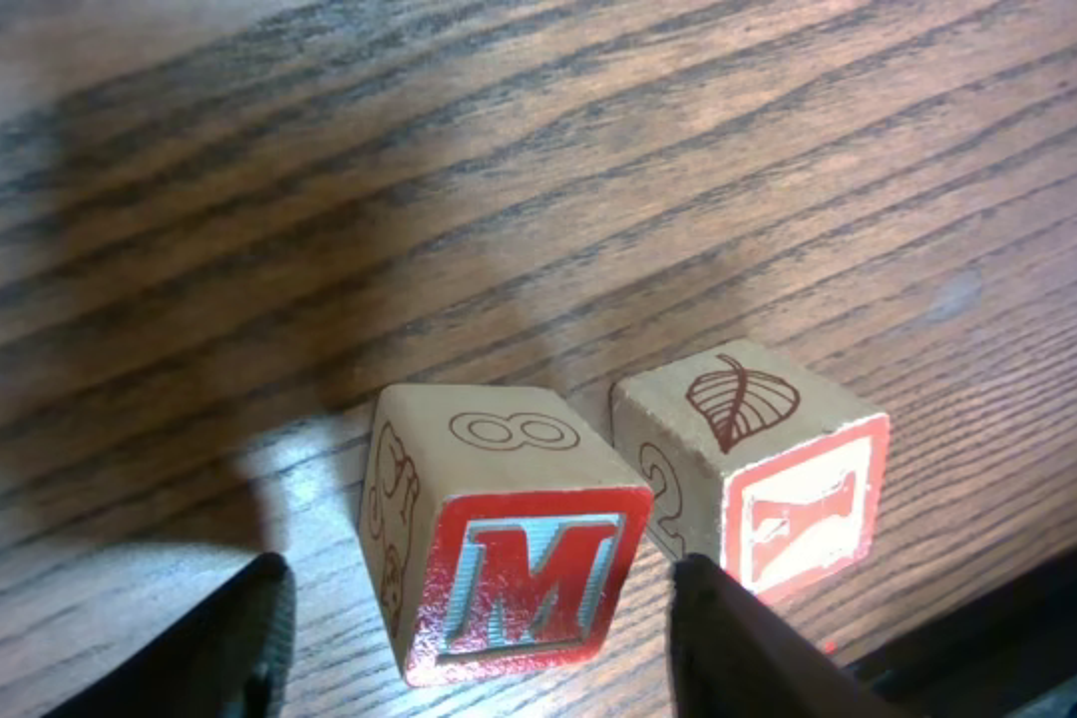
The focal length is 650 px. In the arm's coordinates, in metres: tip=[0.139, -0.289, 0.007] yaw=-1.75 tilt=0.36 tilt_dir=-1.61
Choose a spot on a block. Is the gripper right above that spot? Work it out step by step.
Block: pixel (503, 501)
Going straight down, the gripper lands at: (466, 590)
Offset right in the picture ≈ 0.000 m
Offset up in the picture ≈ 0.023 m
Picture right, in the arm's axes = (cos(yaw), sin(yaw)) = (cos(-1.75), sin(-1.75)) = (-0.178, -0.984)
Picture up, in the arm's axes = (-sin(yaw), cos(yaw)) = (0.984, -0.178)
Move = offset right × picture right + offset up × picture up = 0.000 × (-0.178, -0.984) + 0.023 × (0.984, -0.178) = (0.023, -0.004) m
Goal = tip + move = (0.139, -0.289) + (0.023, -0.004) = (0.162, -0.293) m
Length of the move = √(0.023² + (-0.004)²) = 0.023 m
Lined up (within 0.02 m)? 0.023 ≥ 0.02, so no
